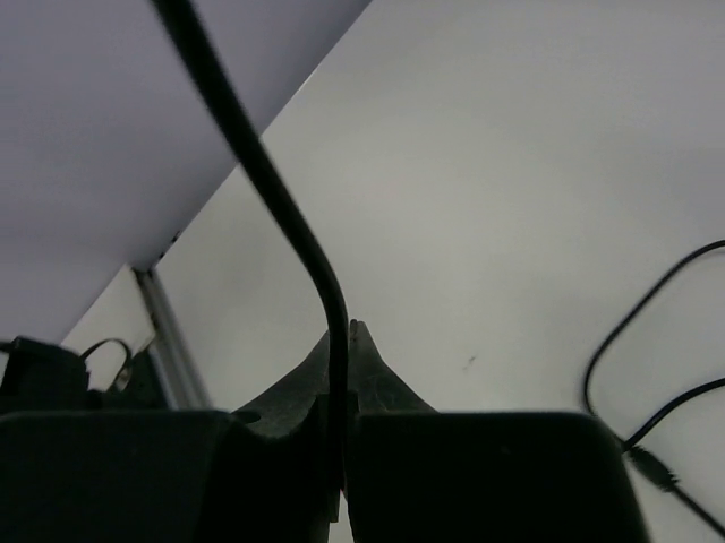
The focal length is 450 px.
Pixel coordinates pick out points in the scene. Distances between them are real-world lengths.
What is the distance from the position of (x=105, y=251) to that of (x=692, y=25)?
26.83 inches

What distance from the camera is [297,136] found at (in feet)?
1.736

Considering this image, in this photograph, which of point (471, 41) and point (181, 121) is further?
point (181, 121)

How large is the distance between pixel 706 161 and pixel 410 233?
195mm

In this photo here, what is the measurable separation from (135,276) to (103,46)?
11.26 inches

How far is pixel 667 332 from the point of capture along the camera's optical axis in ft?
0.752

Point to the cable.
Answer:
[262,170]

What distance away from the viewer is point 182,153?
0.611 metres

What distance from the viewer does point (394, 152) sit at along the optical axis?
41.6 cm

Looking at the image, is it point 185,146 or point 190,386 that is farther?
point 185,146

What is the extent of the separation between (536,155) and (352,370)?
0.278 meters

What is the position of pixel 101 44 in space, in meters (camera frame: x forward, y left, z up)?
(0.509, 0.303, 0.265)

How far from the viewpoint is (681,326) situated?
0.227 metres

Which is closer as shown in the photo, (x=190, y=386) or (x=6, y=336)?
(x=190, y=386)

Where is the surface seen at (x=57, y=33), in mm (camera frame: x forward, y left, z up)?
(485, 337, 265)

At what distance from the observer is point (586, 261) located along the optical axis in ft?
0.882

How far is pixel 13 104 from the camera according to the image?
494 millimetres

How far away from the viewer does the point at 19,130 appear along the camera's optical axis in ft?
1.668
